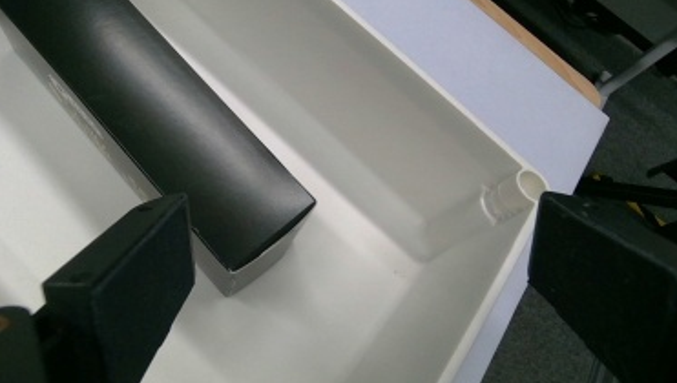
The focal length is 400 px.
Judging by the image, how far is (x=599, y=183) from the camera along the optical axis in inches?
50.44

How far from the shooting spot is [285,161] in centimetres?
24.4

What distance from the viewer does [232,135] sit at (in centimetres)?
17.3

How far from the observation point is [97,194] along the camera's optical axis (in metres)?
0.199

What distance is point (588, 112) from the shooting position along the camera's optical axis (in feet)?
1.226

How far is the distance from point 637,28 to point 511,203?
1722mm

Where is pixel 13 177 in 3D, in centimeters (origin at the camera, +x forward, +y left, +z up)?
(18.9, 16.1, 0.7)

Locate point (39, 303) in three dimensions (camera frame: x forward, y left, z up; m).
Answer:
(0.171, 0.133, -0.050)

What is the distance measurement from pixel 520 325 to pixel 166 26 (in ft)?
3.618

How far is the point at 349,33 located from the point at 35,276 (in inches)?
7.50

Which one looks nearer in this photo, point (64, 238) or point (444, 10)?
point (64, 238)

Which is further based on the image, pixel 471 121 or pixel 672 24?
pixel 672 24

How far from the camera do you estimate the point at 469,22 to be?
37.3 centimetres

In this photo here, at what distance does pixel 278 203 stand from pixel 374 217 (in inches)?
3.68

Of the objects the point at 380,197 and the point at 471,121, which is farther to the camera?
the point at 380,197

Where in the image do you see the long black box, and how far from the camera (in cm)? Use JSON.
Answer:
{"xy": [135, 101], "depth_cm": 16.6}

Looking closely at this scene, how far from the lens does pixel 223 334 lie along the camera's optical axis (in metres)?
0.192

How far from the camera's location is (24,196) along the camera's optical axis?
18.7cm
